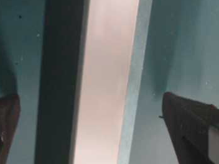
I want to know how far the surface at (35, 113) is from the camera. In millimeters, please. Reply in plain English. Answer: The picture puts the surface at (35, 113) at a depth of 164 mm.
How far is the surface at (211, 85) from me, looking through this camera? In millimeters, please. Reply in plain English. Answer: The range from the camera to the surface at (211, 85) is 175 mm.
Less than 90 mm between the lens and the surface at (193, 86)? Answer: no
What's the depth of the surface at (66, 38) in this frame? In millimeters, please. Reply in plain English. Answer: The estimated depth of the surface at (66, 38) from the camera is 162 mm.
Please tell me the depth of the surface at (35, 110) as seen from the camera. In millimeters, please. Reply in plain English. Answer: The distance between the lens and the surface at (35, 110) is 164 mm.
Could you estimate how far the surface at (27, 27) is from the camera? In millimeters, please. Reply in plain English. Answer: The surface at (27, 27) appears at a camera distance of 159 mm.
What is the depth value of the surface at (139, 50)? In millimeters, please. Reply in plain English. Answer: The range from the camera to the surface at (139, 50) is 168 mm.
